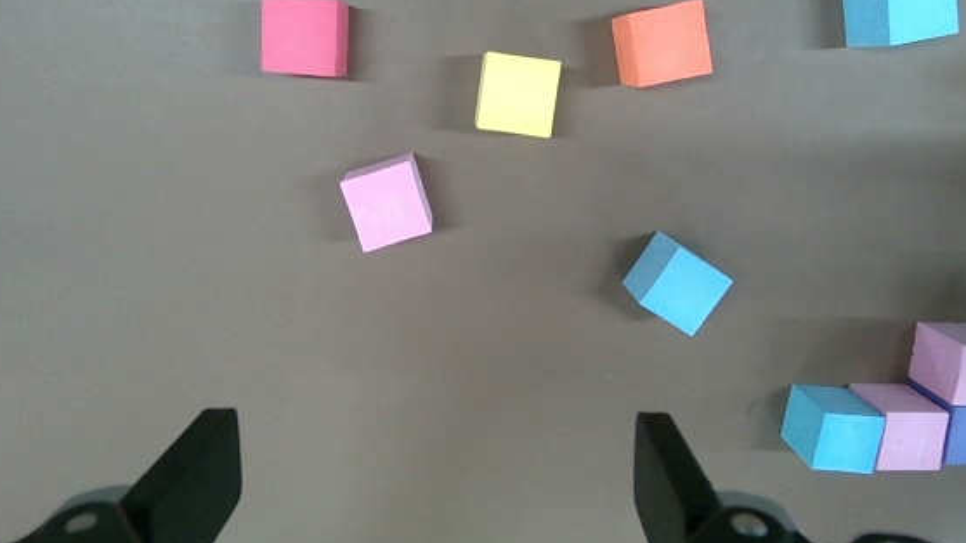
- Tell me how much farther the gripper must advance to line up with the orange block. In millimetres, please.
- The orange block is 393 mm ahead.
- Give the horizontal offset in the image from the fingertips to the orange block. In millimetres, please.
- That's 156 mm to the right.
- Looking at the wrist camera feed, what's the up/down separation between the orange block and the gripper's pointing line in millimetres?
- Target offset 153 mm up.
